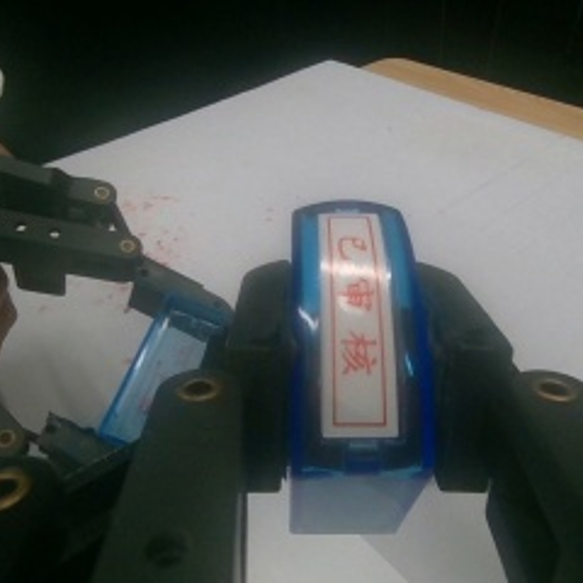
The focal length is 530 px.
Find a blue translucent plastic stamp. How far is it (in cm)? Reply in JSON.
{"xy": [363, 428], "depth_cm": 7.9}
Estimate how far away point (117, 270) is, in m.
0.181
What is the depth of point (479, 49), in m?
1.354
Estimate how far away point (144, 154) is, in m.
0.438
